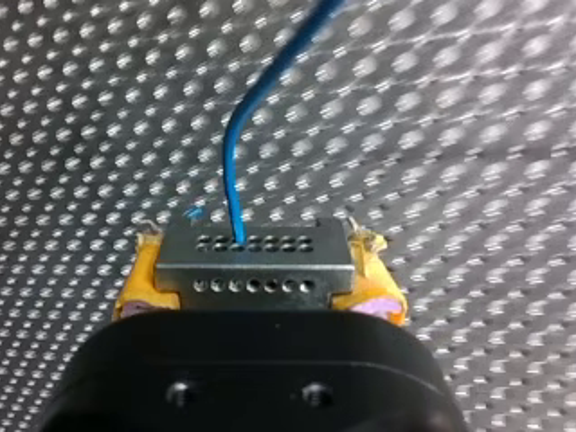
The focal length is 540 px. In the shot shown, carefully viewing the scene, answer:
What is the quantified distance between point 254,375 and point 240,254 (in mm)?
44

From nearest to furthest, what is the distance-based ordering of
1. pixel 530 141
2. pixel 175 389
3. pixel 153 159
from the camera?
pixel 175 389
pixel 530 141
pixel 153 159

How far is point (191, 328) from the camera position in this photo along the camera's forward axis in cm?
8.6

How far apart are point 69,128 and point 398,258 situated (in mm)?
225

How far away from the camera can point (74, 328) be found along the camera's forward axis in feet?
1.363

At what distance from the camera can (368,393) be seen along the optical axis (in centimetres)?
7.5

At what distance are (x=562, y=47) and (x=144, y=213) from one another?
0.254m

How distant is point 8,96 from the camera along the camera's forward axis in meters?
0.351

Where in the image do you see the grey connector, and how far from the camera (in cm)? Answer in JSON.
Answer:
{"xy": [252, 269], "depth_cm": 11.5}

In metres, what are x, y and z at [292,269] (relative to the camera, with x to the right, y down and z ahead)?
(0.001, 0.011, 0.115)

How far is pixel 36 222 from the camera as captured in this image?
0.385 metres

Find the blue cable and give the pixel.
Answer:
(231, 170)

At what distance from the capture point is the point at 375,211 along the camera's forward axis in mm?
313

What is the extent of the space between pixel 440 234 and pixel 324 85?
0.104 meters

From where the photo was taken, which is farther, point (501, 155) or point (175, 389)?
point (501, 155)

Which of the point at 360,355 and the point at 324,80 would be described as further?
the point at 324,80

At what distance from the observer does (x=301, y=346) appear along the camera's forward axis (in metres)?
0.083

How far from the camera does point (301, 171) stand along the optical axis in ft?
1.042

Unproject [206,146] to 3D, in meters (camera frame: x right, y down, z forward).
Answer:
(-0.050, -0.042, 0.328)
